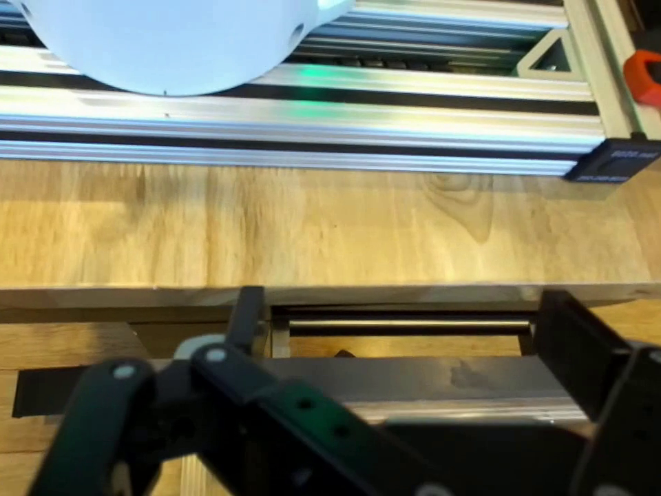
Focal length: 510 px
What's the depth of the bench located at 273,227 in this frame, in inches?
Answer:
Around 9.9 inches.
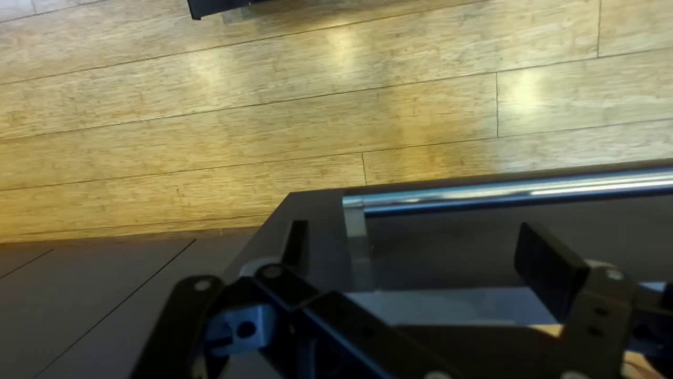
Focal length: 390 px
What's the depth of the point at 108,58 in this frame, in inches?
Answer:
Around 38.1 inches.
